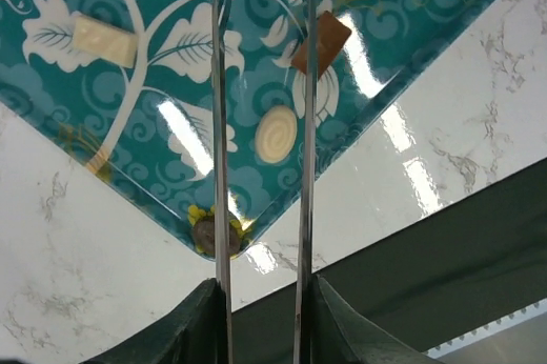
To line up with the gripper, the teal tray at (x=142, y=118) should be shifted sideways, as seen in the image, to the right.
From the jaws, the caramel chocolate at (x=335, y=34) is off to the right as seen in the photo.
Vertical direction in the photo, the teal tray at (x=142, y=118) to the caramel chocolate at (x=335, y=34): up.
